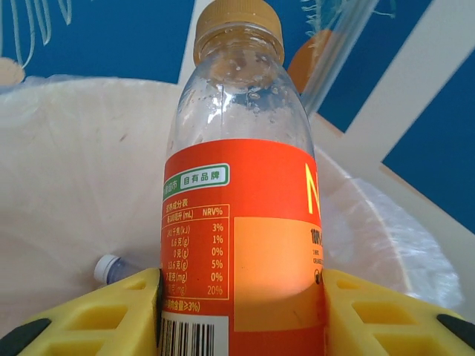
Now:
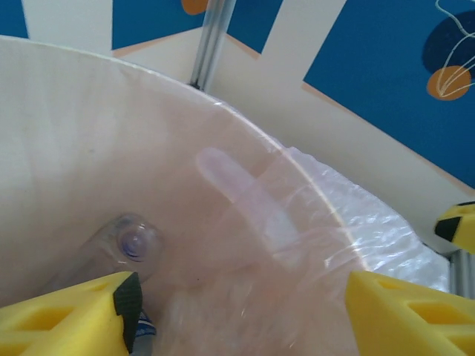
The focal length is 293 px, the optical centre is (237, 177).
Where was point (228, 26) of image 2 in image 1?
[318, 108]
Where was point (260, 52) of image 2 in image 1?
[344, 131]
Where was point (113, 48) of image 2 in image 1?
hidden
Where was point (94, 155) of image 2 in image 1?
hidden
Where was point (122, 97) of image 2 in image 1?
hidden
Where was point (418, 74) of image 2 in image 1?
out of view
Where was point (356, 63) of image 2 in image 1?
[436, 151]
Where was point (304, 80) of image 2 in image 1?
[382, 160]
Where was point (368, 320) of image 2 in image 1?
on the gripper
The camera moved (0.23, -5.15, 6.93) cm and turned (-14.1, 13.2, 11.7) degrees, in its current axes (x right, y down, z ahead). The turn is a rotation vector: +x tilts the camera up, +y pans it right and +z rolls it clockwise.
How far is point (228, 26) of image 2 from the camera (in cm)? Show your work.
In image 1: (318, 108)
Lens distortion: small
Corrected for the turn = (318, 108) rotated by (14.1, -13.2, -11.7) degrees = (229, 20)
Parallax in y = 20 - 26 = -6 px, too small to triangulate
Depth by eye ≈ 65.0 cm
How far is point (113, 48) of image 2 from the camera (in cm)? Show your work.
In image 1: hidden, so can't triangulate
Depth by eye ≈ 46.7 cm
